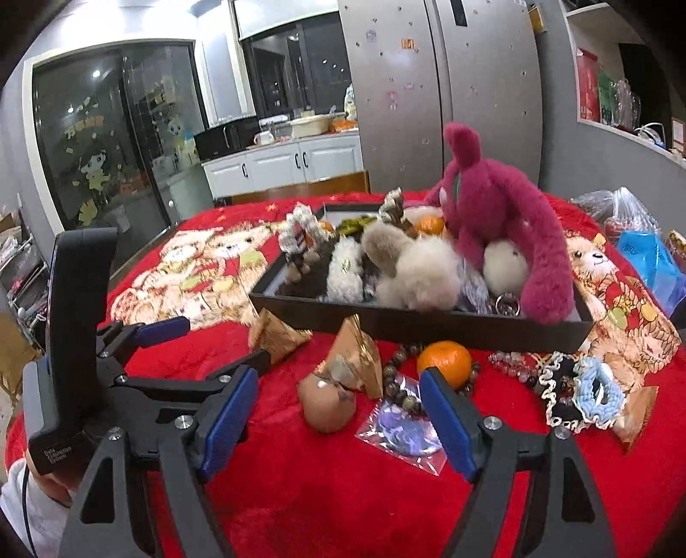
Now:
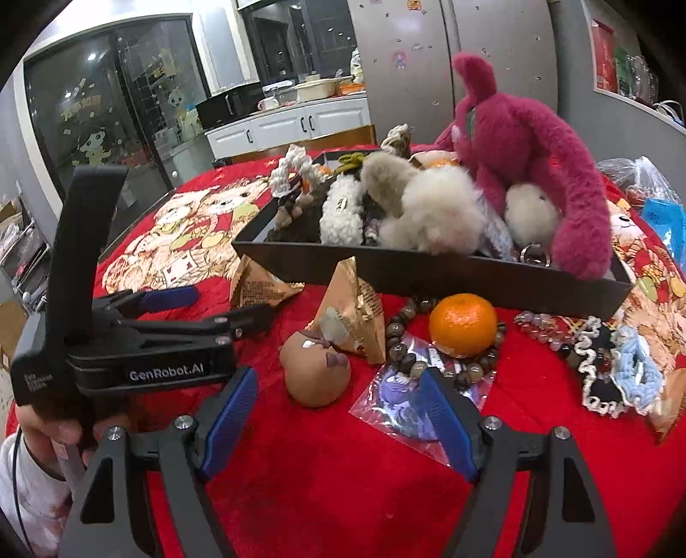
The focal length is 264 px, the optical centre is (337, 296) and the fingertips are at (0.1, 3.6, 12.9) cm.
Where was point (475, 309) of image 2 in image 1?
[454, 354]
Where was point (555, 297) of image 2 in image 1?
[523, 339]
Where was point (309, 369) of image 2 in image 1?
[323, 403]
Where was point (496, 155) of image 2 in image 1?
[476, 218]
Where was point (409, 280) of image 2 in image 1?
[401, 330]
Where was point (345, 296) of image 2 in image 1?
[351, 346]
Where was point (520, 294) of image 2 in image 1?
[493, 339]
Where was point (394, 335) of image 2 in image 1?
[389, 376]
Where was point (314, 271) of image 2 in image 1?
[324, 324]
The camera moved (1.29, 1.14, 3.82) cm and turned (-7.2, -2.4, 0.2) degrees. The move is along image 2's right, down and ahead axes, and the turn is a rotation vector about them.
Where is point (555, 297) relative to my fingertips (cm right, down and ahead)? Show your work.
Match in image 1: (523, 339)
Lens distortion: too large to triangulate
Depth by eye ~ 12.8 cm
Right of the camera ~ 14.2 cm
Down from the camera ~ 0.1 cm
Offset = (right, down, depth) - fingertips = (14.2, 0.1, 12.8) - (0.1, 3.6, 12.9) = (14.1, -3.5, -0.1) cm
Is that point where the fingertips would close? no
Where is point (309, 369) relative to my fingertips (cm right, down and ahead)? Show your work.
Match in image 1: (323, 403)
Lens distortion: small
Corrected for the turn = (323, 403) rotated by (7.2, 2.4, -0.2) degrees = (335, 366)
Parallax in x = 335 - 309 = 26 px
Pixels from centre = 335 - 337 = -2 px
Depth = (focal length * move right - pixels from centre * move ahead) / parallax = (264 * 1.29 - (-2) * 3.82) / 26 = (340.56 - (-7.64)) / 26 = 348.2 / 26 = 13.4 cm
Right of the camera = (x - centre x) * depth / focal length = (309 - 337) * 13.4 / 264 = -1.4 cm
Down from the camera = (y - centre y) * depth / focal length = (369 - 296) * 13.4 / 264 = 3.7 cm
Offset = (right, down, depth) - fingertips = (-1.4, 3.7, 13.4) - (0.1, 3.6, 12.9) = (-1.5, 0.1, 0.5) cm
Is that point where the fingertips would close? yes
